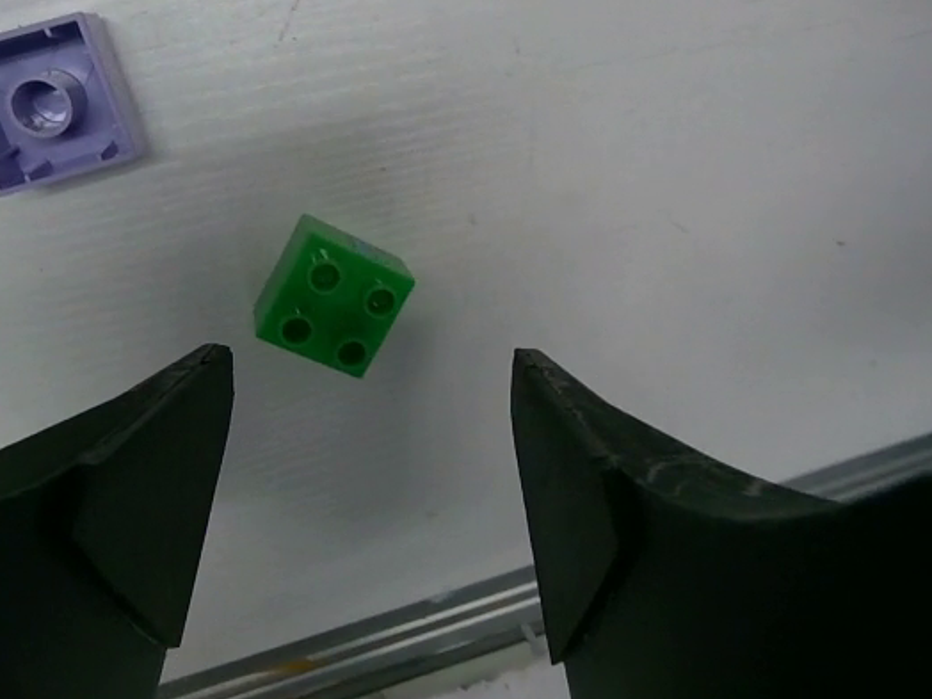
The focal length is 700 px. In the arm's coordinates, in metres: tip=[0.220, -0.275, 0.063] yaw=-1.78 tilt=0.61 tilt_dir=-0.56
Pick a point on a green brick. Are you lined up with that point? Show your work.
Green brick: at (333, 294)
Spot straight below the gripper: (344, 308)
Offset right in the image ~ -0.002 m
Offset up in the image ~ 0.005 m
Image right, in the arm's axes = (cos(yaw), sin(yaw)) = (cos(-1.78), sin(-1.78)) = (-0.208, -0.978)
Image up, in the arm's axes = (-sin(yaw), cos(yaw)) = (0.978, -0.208)
Move = offset right * image right + offset up * image up = -0.002 * (-0.208, -0.978) + 0.005 * (0.978, -0.208) = (0.005, 0.001) m
New position = tip + move = (0.220, -0.275) + (0.005, 0.001) = (0.225, -0.274) m
Length of the move = sqrt(0.005**2 + 0.001**2) = 0.005 m
Lined up (within 0.02 m)? 0.005 < 0.02, so yes
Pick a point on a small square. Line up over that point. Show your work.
Small square: at (38, 91)
Spot straight below the gripper: (344, 308)
Offset right in the image ~ -0.065 m
Offset up in the image ~ 0.057 m
Image right, in the arm's axes = (cos(yaw), sin(yaw)) = (cos(-1.78), sin(-1.78)) = (-0.208, -0.978)
Image up, in the arm's axes = (-sin(yaw), cos(yaw)) = (0.978, -0.208)
Move = offset right * image right + offset up * image up = -0.065 * (-0.208, -0.978) + 0.057 * (0.978, -0.208) = (0.069, 0.052) m
New position = tip + move = (0.220, -0.275) + (0.069, 0.052) = (0.289, -0.223) m
Length of the move = sqrt(0.069**2 + 0.052**2) = 0.086 m
Lined up before the move (within 0.02 m)? 0.086 >= 0.02, so no
